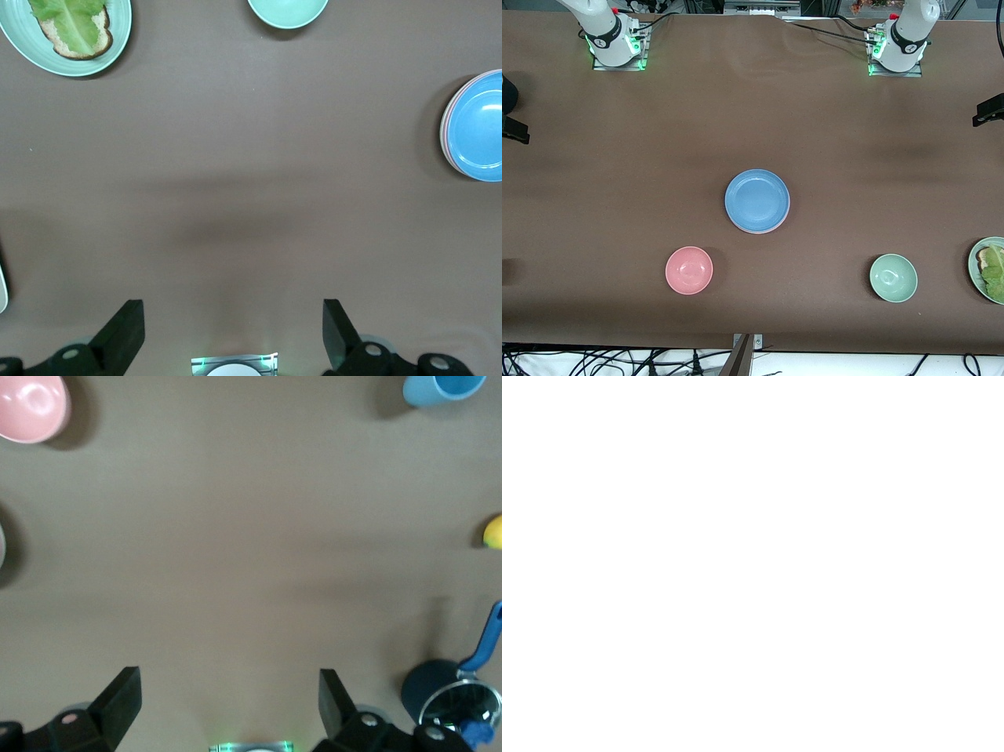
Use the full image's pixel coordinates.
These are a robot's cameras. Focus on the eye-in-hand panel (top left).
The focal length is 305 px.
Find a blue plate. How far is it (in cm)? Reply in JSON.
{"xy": [480, 126], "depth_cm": 57.1}
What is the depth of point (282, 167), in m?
0.57
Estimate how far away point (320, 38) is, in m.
0.52
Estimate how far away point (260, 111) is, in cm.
54.4
